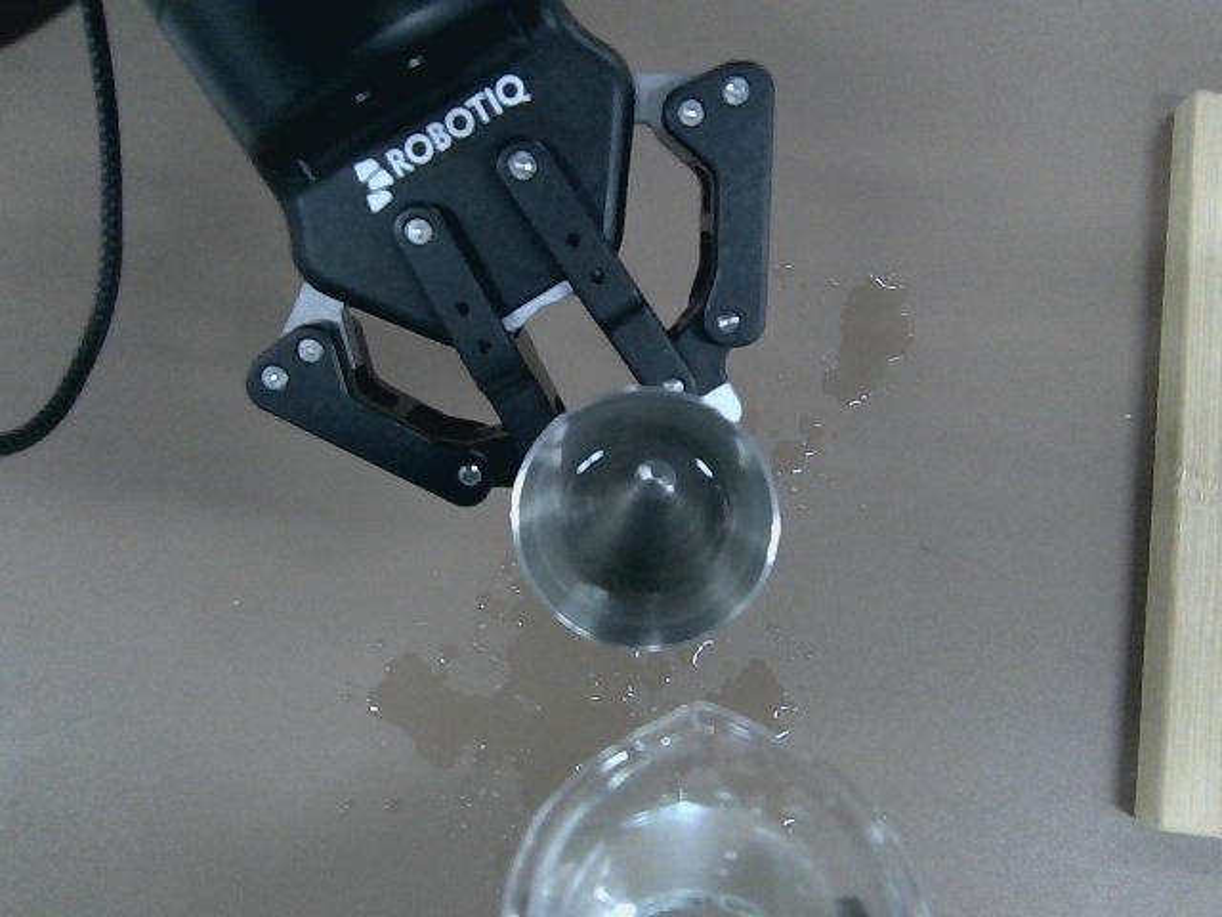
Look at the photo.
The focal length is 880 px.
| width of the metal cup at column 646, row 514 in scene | 5.0 centimetres |
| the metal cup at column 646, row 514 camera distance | 18.4 centimetres |
